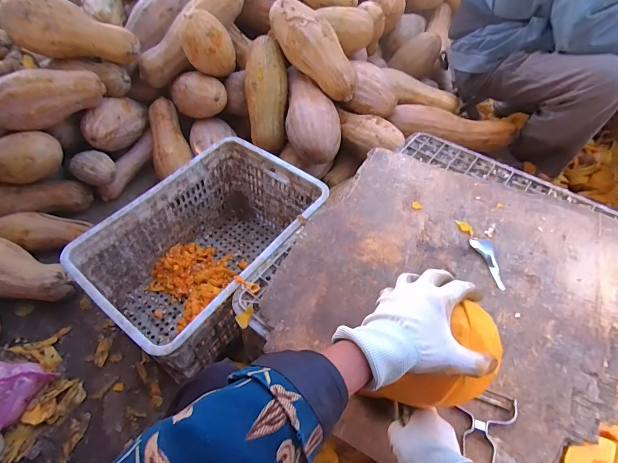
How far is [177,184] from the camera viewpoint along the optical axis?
828mm

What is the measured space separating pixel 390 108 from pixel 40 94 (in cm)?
97.4

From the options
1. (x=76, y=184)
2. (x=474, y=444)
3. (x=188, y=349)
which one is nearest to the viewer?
(x=474, y=444)

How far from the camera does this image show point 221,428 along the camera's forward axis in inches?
9.70

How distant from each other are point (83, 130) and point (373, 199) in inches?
33.08

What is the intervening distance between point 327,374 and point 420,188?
1.965ft

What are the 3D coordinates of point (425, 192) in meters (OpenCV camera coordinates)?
(0.254, -0.088, 0.800)

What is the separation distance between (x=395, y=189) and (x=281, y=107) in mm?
468

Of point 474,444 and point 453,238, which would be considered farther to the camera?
point 453,238

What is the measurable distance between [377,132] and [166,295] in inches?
29.42

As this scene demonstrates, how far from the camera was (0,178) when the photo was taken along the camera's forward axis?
2.885ft

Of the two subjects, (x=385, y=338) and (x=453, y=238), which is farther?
(x=453, y=238)

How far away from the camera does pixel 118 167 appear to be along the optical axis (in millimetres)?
1072

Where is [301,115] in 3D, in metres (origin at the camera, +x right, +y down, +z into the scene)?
(-0.024, -0.320, 0.958)

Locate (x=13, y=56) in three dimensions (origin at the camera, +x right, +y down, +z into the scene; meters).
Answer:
(-0.791, -0.468, 0.853)

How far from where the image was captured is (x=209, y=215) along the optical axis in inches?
39.38

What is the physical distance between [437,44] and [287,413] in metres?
1.390

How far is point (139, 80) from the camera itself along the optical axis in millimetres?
1061

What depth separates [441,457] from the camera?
365 millimetres

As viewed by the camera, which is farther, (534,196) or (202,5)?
(202,5)

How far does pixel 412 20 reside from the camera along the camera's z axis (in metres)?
1.384

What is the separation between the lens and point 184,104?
3.490 ft

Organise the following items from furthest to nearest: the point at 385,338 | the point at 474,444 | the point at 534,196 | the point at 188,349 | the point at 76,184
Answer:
the point at 76,184
the point at 534,196
the point at 188,349
the point at 474,444
the point at 385,338
